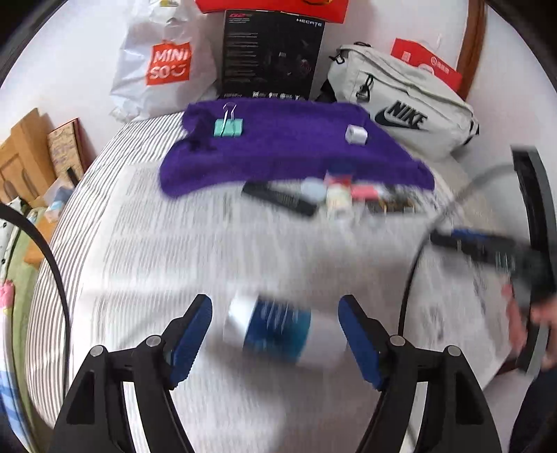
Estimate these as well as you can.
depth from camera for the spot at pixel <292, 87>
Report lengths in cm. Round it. About 40 cm
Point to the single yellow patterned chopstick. I can't find the single yellow patterned chopstick in this picture.
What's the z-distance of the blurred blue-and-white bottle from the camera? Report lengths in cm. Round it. About 11 cm
